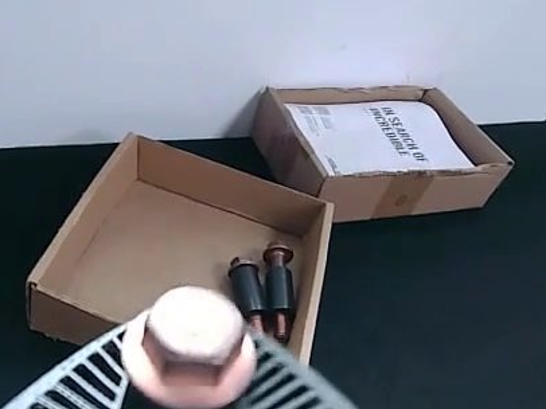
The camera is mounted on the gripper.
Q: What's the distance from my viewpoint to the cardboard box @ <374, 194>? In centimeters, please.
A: Somewhere near 48.0 centimeters.
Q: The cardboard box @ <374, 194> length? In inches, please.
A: I'd guess 8.4 inches.
